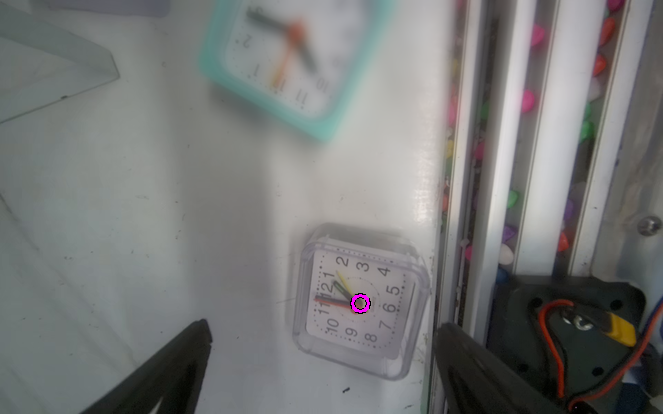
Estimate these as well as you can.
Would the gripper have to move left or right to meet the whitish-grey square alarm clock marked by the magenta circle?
right
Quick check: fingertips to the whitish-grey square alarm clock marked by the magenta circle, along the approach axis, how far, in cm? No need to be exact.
3
